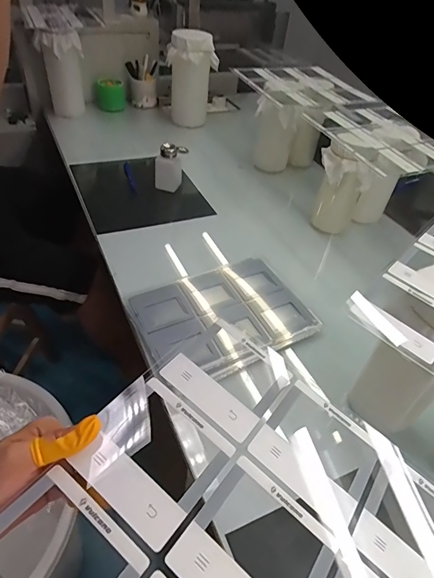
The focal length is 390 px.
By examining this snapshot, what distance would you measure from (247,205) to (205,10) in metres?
1.561

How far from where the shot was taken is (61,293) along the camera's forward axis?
2.979 ft

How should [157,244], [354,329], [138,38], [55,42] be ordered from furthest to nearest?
1. [138,38]
2. [55,42]
3. [354,329]
4. [157,244]

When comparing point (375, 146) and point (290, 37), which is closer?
point (375, 146)

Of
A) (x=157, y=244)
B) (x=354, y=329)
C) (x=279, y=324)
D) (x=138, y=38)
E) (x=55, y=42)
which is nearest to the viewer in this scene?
(x=279, y=324)

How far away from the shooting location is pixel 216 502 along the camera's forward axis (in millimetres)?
267

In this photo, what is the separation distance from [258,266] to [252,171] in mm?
492

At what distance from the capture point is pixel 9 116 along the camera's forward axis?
1.478 meters

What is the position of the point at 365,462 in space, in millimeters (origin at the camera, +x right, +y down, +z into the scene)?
(307, 359, 807)

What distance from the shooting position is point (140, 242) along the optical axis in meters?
0.903

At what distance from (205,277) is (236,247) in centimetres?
60.0

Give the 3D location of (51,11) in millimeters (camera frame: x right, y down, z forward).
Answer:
(-564, -949, 1331)

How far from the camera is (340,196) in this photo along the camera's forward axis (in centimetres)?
89.3

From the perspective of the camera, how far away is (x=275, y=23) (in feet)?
7.722

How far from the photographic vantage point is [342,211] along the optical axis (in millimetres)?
910

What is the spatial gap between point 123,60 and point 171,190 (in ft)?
2.271

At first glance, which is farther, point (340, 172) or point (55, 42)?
point (55, 42)

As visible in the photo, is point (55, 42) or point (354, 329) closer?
point (354, 329)

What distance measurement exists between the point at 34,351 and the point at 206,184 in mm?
819

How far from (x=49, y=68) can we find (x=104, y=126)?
28.9 cm

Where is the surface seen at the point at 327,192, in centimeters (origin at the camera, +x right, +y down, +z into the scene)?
(25.7, -22.4, 90.5)

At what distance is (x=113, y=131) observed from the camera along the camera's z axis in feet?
4.954

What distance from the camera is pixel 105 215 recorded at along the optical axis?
3.514 ft
